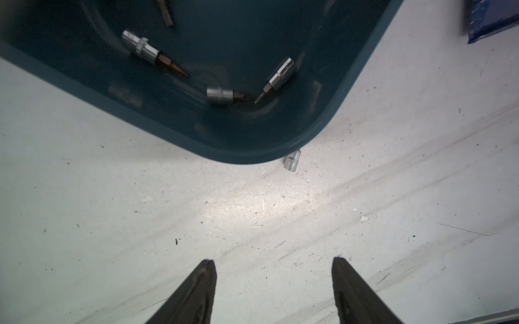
Input: Robot, is the silver socket at <293, 164> under 14 cm from your finger tips?
Output: yes
